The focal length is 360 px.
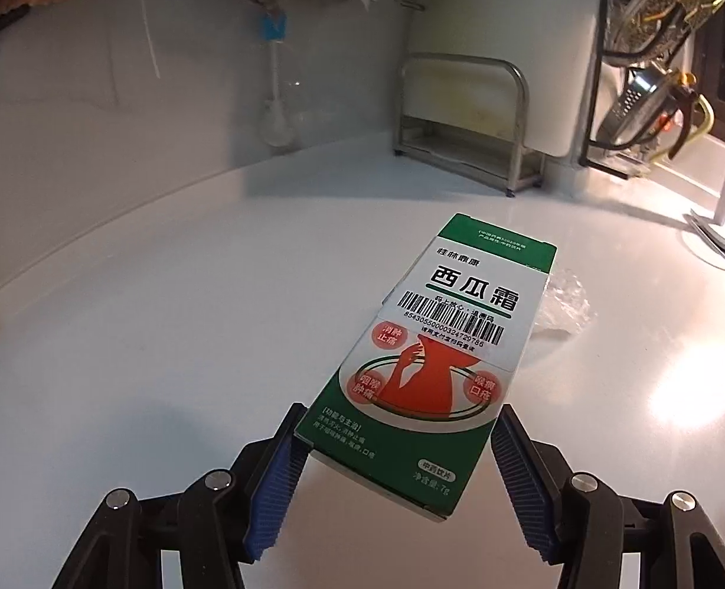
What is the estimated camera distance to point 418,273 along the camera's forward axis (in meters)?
0.135

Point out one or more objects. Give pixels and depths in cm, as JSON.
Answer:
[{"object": "green-and-white cardboard medicine box", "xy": [431, 360], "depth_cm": 10.9}]

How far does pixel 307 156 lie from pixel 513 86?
0.280m

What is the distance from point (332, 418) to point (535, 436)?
0.126 metres

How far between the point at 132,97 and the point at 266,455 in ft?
1.330

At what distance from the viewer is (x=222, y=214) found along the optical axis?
409 millimetres

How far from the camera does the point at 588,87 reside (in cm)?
33.9

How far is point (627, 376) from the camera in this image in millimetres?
188

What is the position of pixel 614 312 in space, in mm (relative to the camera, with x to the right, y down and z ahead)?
(200, 11, 237)

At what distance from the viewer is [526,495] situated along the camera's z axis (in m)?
0.075

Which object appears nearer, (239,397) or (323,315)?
(239,397)

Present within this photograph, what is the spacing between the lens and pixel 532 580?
106 mm

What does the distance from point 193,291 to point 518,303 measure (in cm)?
26.0

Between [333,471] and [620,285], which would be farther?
[620,285]

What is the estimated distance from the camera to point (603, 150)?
0.391 meters

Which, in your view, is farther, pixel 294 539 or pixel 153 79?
pixel 153 79

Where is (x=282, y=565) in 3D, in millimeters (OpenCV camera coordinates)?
(-39, 116, 123)

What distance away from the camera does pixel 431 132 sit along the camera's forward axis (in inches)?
21.24
